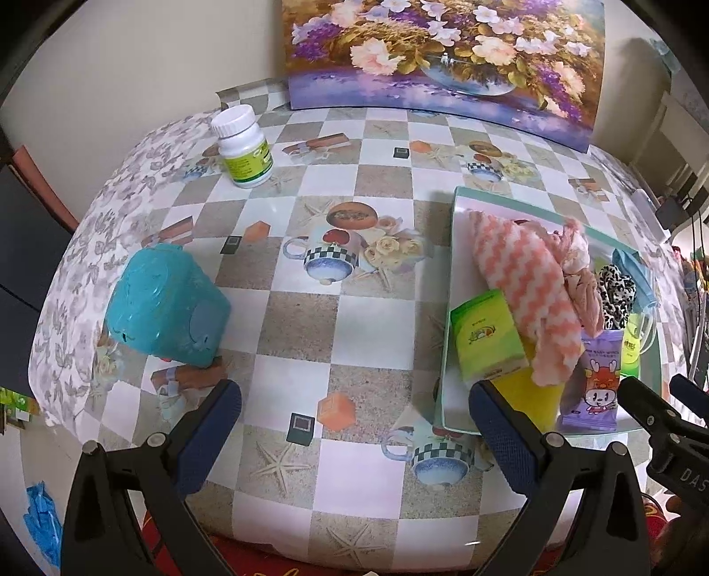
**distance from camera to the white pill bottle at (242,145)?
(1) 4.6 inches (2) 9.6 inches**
2

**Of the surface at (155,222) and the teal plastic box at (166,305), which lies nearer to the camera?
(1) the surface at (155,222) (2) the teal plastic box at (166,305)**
2

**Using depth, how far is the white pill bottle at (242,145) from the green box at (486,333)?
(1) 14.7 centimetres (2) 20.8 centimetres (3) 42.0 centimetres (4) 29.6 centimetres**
4

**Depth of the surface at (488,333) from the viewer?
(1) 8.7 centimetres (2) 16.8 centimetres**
2

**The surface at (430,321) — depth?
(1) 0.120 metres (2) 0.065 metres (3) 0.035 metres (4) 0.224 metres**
4

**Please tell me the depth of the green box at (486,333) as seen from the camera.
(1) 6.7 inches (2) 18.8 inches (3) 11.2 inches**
1

